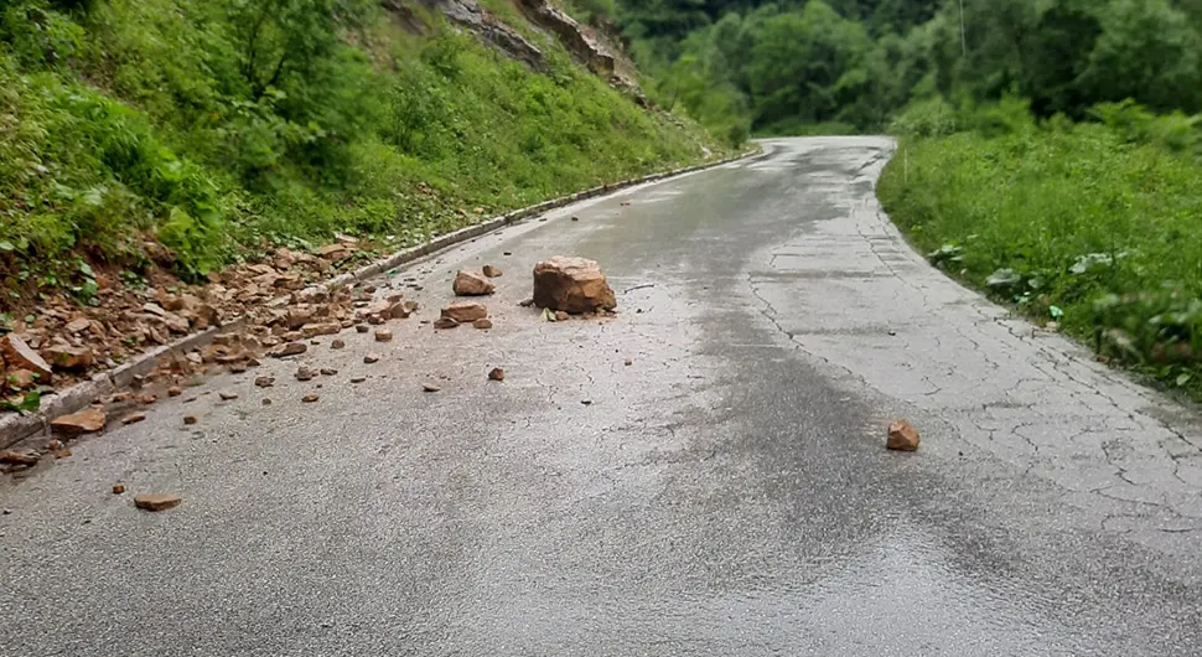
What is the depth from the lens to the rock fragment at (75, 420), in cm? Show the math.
Edges: (50, 428), (107, 417)
True span parallel to the image plane ≈ 37.4 cm
Span in the image = √((107 − 50)² + (428 − 417)²) = 58 px
Focal length ≈ 940 px
Depth = focal length × true span / span in the image = 940 × 37.4 / 58 = 606.1 cm
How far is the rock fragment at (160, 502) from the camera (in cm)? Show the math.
Edges: (133, 502), (181, 501)
True span parallel to the image plane ≈ 24.5 cm
Span in the image = √((181 − 133)² + (502 − 501)²) = 48 px
Depth = focal length × true span / span in the image = 940 × 24.5 / 48 = 479.8 cm
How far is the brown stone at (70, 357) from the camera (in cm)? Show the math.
Edges: (41, 355), (93, 357)
True span parallel to the image plane ≈ 37.9 cm
Span in the image = √((93 − 41)² + (357 − 355)²) = 52 px
Depth = focal length × true span / span in the image = 940 × 37.9 / 52 = 685.1 cm
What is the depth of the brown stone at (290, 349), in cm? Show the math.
Edges: (269, 353), (307, 345)
True span parallel to the image plane ≈ 32.6 cm
Span in the image = √((307 − 269)² + (353 − 345)²) = 39 px
Depth = focal length × true span / span in the image = 940 × 32.6 / 39 = 785.7 cm
